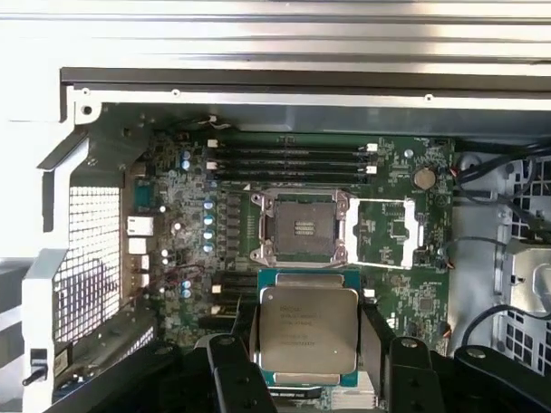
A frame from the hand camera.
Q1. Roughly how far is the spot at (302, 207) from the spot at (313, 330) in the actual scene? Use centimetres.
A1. about 19.7 cm

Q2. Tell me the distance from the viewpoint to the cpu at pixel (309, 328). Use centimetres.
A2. about 15.5 cm

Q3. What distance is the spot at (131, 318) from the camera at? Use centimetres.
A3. about 32.9 cm

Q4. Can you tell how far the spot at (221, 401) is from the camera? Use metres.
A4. about 0.081 m

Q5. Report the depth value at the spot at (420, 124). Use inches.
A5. about 11.5 in

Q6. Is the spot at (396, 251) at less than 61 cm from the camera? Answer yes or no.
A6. yes

